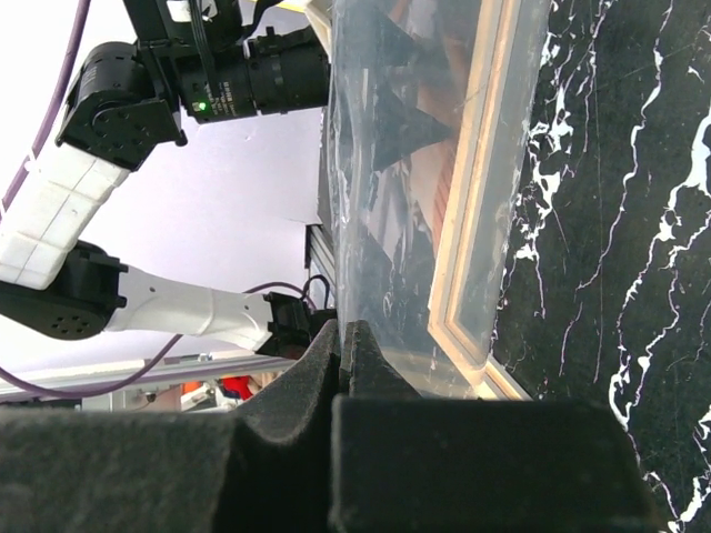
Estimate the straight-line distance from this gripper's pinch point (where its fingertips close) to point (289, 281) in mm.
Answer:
888

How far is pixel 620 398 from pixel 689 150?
0.135 metres

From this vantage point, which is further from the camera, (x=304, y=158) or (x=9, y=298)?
(x=304, y=158)

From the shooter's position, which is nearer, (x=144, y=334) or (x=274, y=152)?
(x=274, y=152)

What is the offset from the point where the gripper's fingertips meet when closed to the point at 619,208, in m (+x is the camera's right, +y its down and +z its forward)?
(0.147, -0.051, 0.107)

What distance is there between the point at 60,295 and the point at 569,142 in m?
0.482

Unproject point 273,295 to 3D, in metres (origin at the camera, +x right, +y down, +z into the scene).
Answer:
(-0.114, 0.041, 0.677)

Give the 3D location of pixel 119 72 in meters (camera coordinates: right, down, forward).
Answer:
(-0.168, -0.138, 0.347)

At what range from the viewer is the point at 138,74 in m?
0.351

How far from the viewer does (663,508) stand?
238 mm

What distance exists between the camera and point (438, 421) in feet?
0.108

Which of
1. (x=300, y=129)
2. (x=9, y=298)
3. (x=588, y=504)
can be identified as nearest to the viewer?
(x=588, y=504)

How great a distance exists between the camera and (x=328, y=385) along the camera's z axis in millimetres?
92

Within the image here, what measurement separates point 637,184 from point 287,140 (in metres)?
0.728

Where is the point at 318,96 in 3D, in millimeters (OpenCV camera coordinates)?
(-29, -134, 380)

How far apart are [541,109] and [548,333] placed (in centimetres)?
14.8

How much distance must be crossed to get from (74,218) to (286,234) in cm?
56.2

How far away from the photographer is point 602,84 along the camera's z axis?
262 mm

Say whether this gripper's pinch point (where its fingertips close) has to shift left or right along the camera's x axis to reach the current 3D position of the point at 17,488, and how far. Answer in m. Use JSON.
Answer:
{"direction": "left", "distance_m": 0.018}

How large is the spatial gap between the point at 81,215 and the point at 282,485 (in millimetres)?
446

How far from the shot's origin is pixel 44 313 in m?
0.489

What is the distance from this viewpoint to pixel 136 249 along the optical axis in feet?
2.971

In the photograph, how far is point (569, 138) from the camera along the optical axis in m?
0.289

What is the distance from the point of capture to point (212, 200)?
907mm

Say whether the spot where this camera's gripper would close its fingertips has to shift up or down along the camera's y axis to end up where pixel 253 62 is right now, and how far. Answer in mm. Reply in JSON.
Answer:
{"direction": "up", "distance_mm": 169}

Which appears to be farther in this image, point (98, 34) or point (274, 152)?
point (274, 152)

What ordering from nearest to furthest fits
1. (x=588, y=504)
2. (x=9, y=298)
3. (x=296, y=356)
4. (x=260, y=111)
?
(x=588, y=504), (x=260, y=111), (x=9, y=298), (x=296, y=356)
